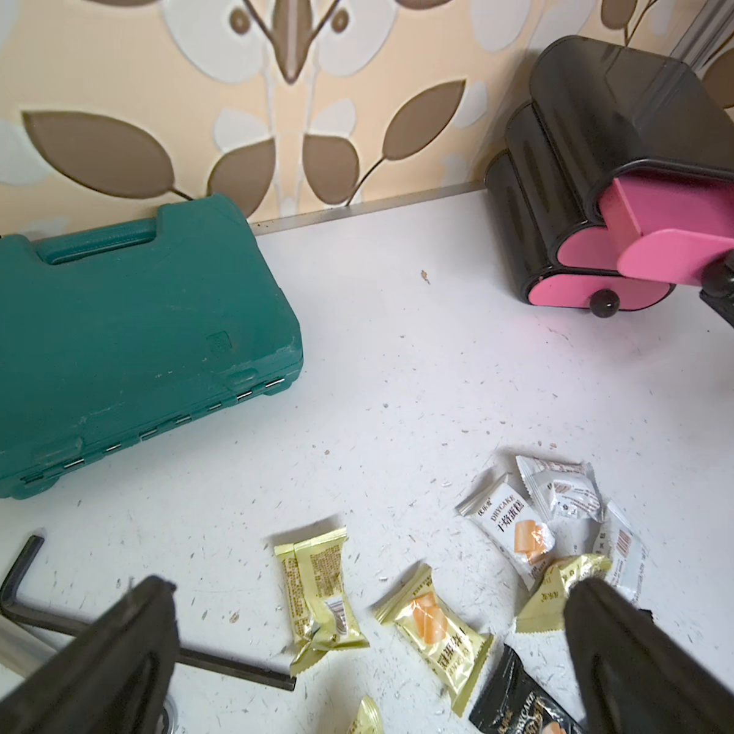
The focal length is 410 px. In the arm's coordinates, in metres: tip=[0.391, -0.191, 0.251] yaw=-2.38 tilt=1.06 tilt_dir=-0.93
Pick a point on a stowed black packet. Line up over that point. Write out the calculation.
Stowed black packet: pixel (517, 707)
Spot straight below the gripper: (307, 633)
Offset right in the picture ~ 0.149 m
Offset up in the picture ~ -0.040 m
Picture right, in the arm's axes = (cos(yaw), sin(yaw)) = (cos(-2.38), sin(-2.38)) = (-0.724, -0.690)
Picture up, in the arm's axes = (-sin(yaw), cos(yaw)) = (0.690, -0.724)
Move = offset right * picture right + offset up * picture up = 0.149 * (-0.724, -0.690) + (-0.040) * (0.690, -0.724) = (-0.135, -0.074) m
Goal = tip + move = (0.391, -0.191) + (-0.135, -0.074) = (0.256, -0.265) m
Distance to move = sqrt((-0.135)**2 + (-0.074)**2) = 0.154 m
Lined up already (within 0.02 m)? 0.154 >= 0.02, so no
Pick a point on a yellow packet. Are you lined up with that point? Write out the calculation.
Yellow packet: pixel (448, 643)
Spot straight below the gripper: (307, 633)
Offset right in the picture ~ 0.099 m
Offset up in the picture ~ -0.006 m
Picture right, in the arm's axes = (cos(yaw), sin(yaw)) = (cos(-2.38), sin(-2.38)) = (-0.724, -0.690)
Picture up, in the arm's axes = (-sin(yaw), cos(yaw)) = (0.690, -0.724)
Move = offset right * picture right + offset up * picture up = 0.099 * (-0.724, -0.690) + (-0.006) * (0.690, -0.724) = (-0.076, -0.064) m
Goal = tip + move = (0.391, -0.191) + (-0.076, -0.064) = (0.315, -0.255) m
Distance to move = sqrt((-0.076)**2 + (-0.064)**2) = 0.099 m
Lined up (within 0.02 m)? 0.099 >= 0.02, so no
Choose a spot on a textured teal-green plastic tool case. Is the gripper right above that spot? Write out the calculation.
Textured teal-green plastic tool case: pixel (101, 334)
Spot straight below the gripper: (307, 633)
Offset right in the picture ~ -0.171 m
Offset up in the picture ~ 0.174 m
Picture right, in the arm's axes = (cos(yaw), sin(yaw)) = (cos(-2.38), sin(-2.38)) = (-0.724, -0.690)
Picture up, in the arm's axes = (-sin(yaw), cos(yaw)) = (0.690, -0.724)
Move = offset right * picture right + offset up * picture up = -0.171 * (-0.724, -0.690) + 0.174 * (0.690, -0.724) = (0.244, -0.008) m
Goal = tip + move = (0.391, -0.191) + (0.244, -0.008) = (0.635, -0.199) m
Distance to move = sqrt(0.244**2 + (-0.008)**2) = 0.244 m
Lined up (within 0.02 m)? 0.244 >= 0.02, so no
